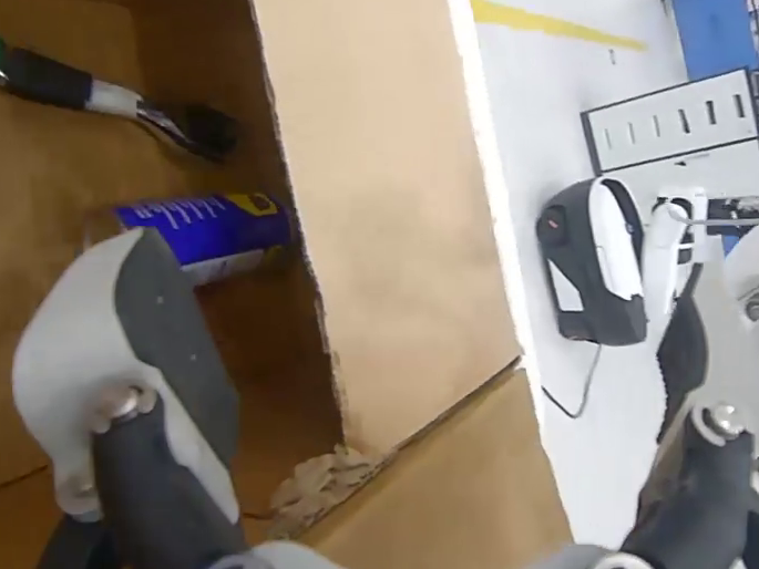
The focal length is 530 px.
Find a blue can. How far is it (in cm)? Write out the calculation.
Location: (215, 237)
Endpoints: (199, 197), (208, 282)
Span in pixels = √((208 - 199)² + (282 - 197)²) = 85 px
Physical span ≈ 4.3 cm
Distance = focal length · physical span / span in pixels = 530 · 4.3 / 85 = 26.8 cm
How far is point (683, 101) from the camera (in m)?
2.717
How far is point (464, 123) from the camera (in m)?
0.265
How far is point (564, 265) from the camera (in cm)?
215.7
